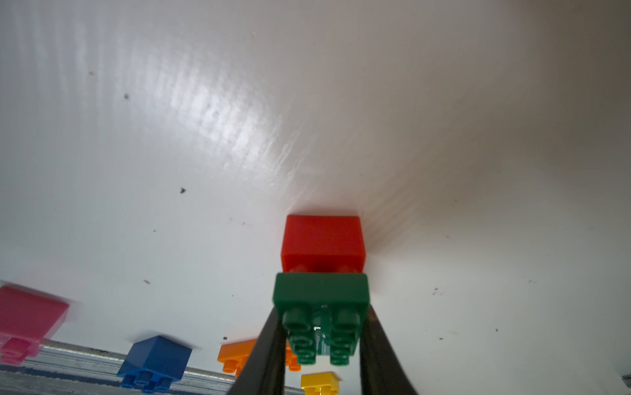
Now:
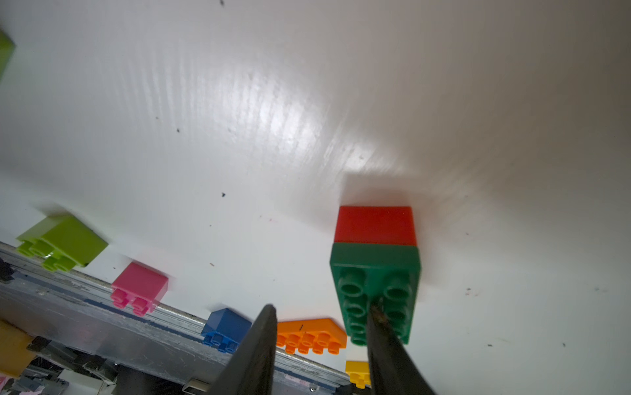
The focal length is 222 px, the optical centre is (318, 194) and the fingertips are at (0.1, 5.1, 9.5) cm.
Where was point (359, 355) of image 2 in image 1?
[317, 368]
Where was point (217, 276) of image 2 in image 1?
[151, 295]
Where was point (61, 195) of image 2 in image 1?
out of view
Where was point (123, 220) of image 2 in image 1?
[8, 228]
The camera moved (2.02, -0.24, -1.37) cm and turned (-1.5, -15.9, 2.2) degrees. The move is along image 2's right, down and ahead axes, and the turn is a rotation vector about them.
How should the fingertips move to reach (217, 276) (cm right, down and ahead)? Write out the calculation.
In image 1: (151, 295)
Lens distortion: small
Corrected for the turn = (151, 295) rotated by (1.5, 15.9, -2.2) degrees = (237, 279)
Shift in x = 237 − 217 = 20 px
Pixels from centre = 237 − 318 = -81 px
Depth = (focal length × move right − pixels from centre × move ahead) / shift = (222 × 2.02 − (-81) × (-1.37)) / 20 = (448.44 − 110.97) / 20 = 337.47 / 20 = 16.9 cm
Right of the camera ≈ -7.7 cm
Down from the camera ≈ 5.8 cm
From the fingertips = (right, down, depth) − fingertips = (-7.7, 5.8, 16.9) − (0.1, 5.1, 9.5) = (-7.8, 0.7, 7.4) cm
Would the fingertips close on that exact spot? no
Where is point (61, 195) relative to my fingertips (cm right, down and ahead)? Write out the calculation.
In image 1: out of view, so can't triangulate
Depth by eye ≈ 13.5 cm
Right of the camera = (x − centre x) × depth / focal length = (61 − 318) × 13.5 / 222 = -15.6 cm
Down from the camera = (y − centre y) × depth / focal length = (195 − 194) × 13.5 / 222 = 0.1 cm
From the fingertips = (right, down, depth) − fingertips = (-15.6, 0.1, 13.5) − (0.1, 5.1, 9.5) = (-15.7, -5.0, 4.0) cm
Would the fingertips close on that exact spot? no
